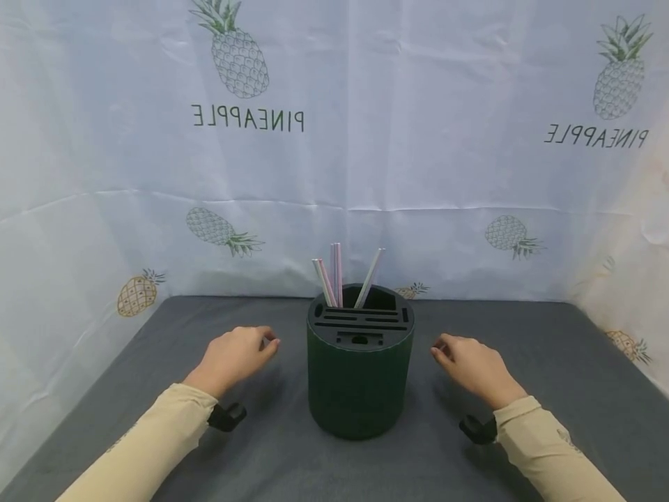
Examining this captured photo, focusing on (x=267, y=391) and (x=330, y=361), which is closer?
(x=330, y=361)

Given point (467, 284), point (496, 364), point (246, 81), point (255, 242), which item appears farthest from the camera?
point (467, 284)

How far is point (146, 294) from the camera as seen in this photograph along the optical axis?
799mm

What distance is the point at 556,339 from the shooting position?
0.66m

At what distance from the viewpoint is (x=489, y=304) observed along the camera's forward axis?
0.79 metres

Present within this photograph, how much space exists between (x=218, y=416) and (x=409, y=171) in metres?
0.51

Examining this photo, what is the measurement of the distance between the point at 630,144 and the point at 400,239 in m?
0.46

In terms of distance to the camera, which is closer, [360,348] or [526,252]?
[360,348]

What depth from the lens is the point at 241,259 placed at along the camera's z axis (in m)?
0.70

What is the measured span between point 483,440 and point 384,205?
0.43 m

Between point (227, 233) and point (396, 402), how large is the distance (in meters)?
0.47

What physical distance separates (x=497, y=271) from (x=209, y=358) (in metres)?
0.63

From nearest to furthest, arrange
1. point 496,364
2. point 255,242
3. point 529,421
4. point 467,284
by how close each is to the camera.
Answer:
point 529,421, point 496,364, point 255,242, point 467,284

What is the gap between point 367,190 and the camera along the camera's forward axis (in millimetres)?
578

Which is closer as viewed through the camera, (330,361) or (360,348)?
(360,348)

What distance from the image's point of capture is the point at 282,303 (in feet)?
2.52

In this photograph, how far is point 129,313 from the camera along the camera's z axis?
2.570 ft

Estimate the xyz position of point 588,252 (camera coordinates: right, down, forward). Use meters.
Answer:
(0.566, 0.003, 0.667)

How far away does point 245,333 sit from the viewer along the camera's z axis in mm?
484

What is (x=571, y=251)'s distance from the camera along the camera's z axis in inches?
26.58

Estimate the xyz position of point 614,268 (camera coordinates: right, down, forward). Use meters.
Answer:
(0.618, 0.043, 0.655)

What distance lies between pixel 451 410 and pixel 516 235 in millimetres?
418

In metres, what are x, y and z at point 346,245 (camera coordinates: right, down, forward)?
(0.025, -0.012, 0.641)
